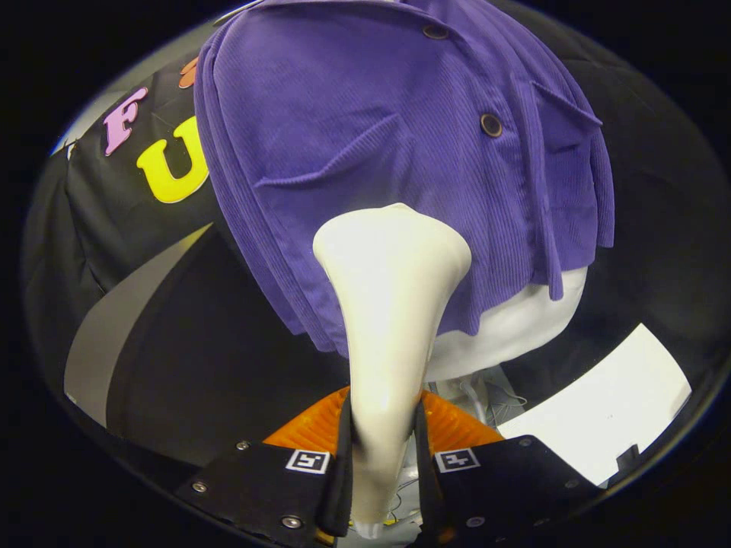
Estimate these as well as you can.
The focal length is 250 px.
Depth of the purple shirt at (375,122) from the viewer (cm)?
15.1 cm.

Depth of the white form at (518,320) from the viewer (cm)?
23.8 cm.

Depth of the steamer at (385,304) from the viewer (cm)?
12.3 cm.

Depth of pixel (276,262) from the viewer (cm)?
22.2 cm.

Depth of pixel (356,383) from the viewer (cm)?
11.6 cm.

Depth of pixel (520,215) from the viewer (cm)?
17.2 cm.

